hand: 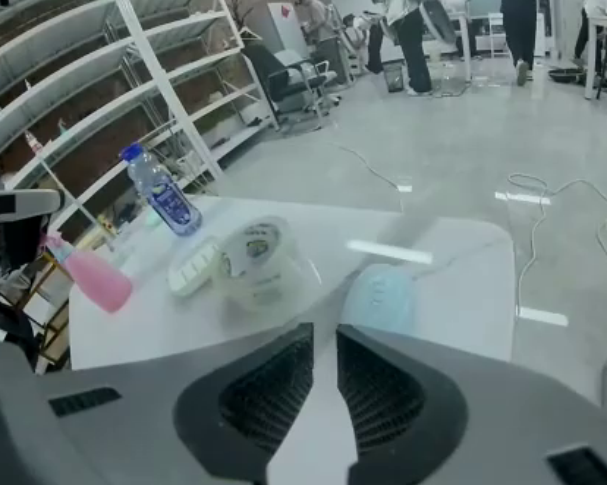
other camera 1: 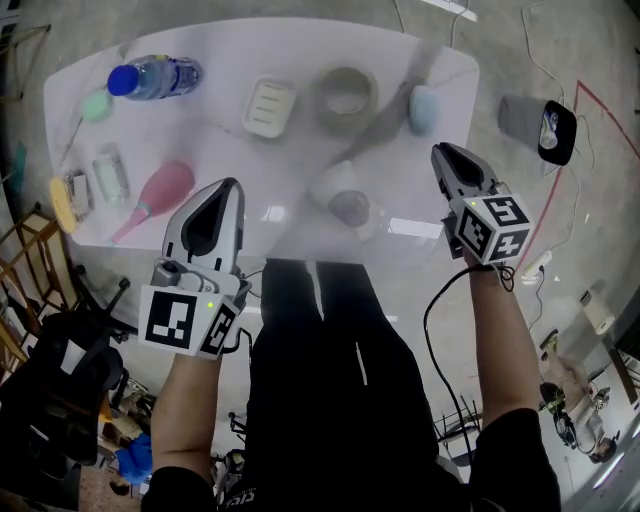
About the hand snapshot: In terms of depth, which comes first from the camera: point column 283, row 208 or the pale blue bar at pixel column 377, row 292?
The pale blue bar at pixel column 377, row 292
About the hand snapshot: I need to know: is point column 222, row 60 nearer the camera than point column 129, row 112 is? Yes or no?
No
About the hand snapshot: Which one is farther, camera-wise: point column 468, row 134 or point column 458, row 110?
Point column 458, row 110
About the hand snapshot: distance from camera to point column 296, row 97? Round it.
Roughly 279 cm
